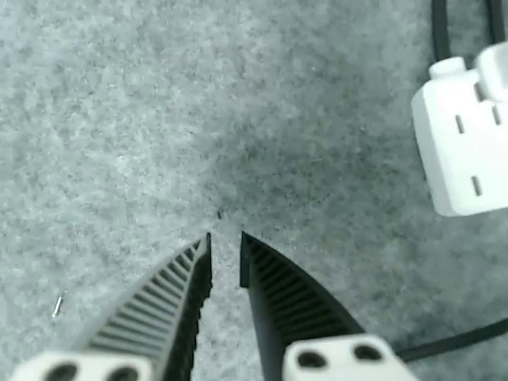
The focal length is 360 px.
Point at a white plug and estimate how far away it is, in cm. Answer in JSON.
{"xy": [461, 126], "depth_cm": 12.6}
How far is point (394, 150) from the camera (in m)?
0.146
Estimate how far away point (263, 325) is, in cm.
9.2
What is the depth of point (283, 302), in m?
0.092
